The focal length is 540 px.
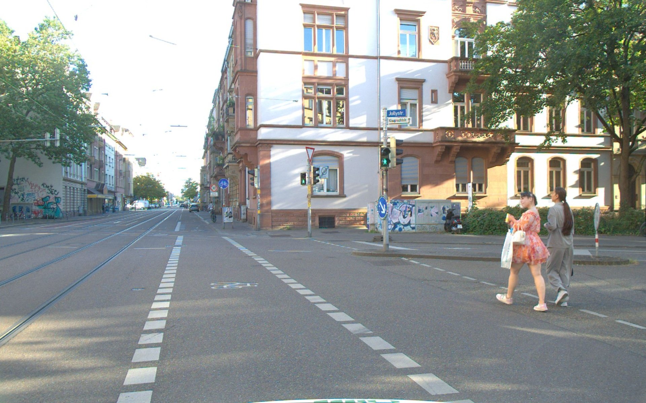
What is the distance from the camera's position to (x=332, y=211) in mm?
31528

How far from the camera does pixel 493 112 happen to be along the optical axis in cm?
2692

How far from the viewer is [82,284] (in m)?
10.6

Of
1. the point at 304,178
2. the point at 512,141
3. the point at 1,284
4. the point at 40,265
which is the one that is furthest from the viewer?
the point at 512,141

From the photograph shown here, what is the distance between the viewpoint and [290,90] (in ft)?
102

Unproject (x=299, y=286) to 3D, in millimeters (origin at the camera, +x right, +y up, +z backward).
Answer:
(-514, -1538, -9871)

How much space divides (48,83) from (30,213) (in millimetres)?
14950

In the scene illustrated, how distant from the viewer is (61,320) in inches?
280

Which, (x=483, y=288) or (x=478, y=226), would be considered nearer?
(x=483, y=288)

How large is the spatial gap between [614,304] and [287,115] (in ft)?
79.9

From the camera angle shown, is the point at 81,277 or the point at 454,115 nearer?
the point at 81,277

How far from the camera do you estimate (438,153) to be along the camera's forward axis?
32.6 meters

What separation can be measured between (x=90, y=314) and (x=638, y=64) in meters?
20.6

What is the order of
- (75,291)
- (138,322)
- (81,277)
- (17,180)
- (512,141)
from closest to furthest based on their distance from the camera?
(138,322) → (75,291) → (81,277) → (512,141) → (17,180)

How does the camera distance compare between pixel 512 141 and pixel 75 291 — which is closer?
pixel 75 291

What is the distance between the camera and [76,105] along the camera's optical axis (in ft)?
175

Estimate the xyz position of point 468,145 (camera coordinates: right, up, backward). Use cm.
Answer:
(859, 308, -3332)

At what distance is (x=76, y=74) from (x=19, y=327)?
177 feet

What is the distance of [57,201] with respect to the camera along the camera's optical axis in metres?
60.5

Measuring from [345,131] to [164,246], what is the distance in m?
15.0

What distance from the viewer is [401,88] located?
1290 inches

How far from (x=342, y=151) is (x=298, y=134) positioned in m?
2.79

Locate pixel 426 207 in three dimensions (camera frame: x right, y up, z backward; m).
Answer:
(5.11, -0.45, -28.18)
